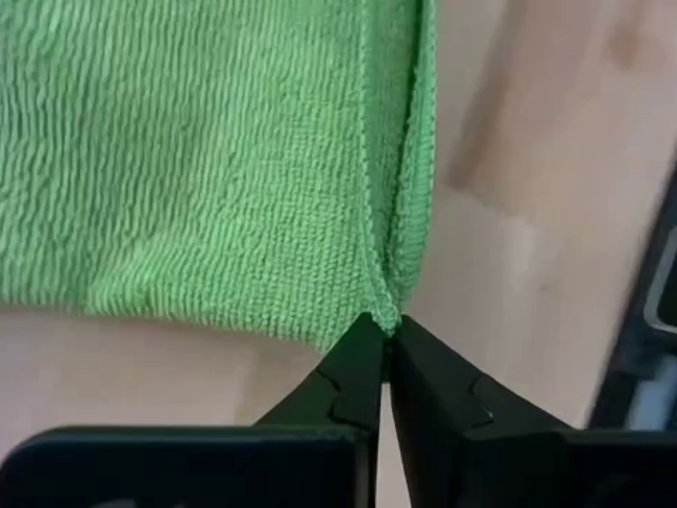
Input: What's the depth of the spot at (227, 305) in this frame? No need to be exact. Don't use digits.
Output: one hundred twenty-four millimetres
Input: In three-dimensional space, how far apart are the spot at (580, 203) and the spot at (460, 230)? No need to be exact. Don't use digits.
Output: fifty-eight millimetres
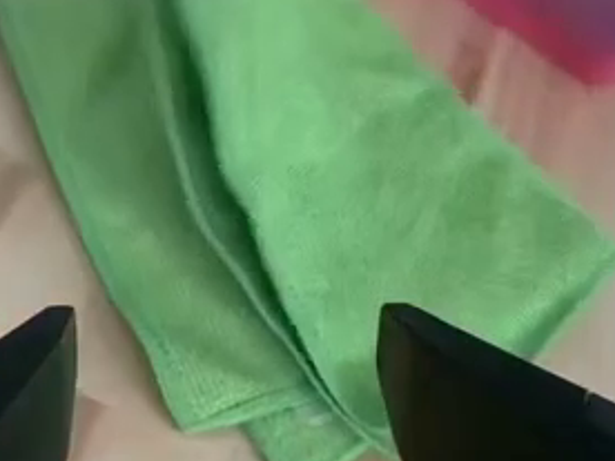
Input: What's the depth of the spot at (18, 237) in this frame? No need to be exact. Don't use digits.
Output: two hundred six millimetres
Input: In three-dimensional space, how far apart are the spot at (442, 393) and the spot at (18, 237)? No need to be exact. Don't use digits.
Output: one hundred fifty-four millimetres
